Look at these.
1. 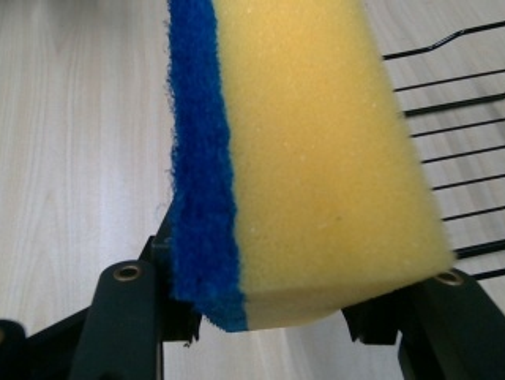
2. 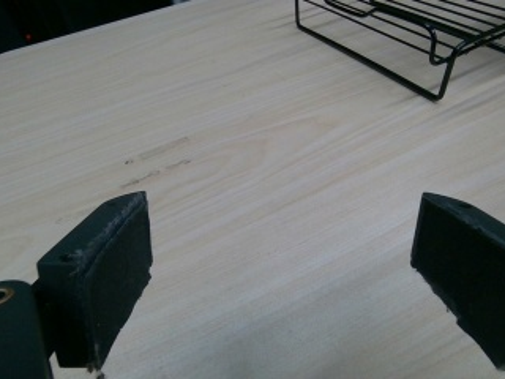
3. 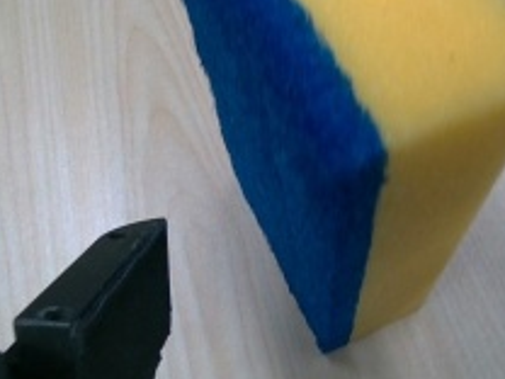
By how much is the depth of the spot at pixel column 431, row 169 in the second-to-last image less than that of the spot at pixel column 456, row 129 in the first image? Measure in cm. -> 3.6
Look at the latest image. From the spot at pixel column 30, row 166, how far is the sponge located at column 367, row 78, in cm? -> 16.7
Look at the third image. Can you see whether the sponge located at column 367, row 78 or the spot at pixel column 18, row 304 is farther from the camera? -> spot at pixel column 18, row 304
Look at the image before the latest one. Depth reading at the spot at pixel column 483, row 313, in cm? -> 7.6
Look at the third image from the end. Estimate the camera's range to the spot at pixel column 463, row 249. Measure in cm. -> 22.0
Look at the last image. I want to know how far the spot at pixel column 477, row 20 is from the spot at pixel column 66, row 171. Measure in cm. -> 16.3
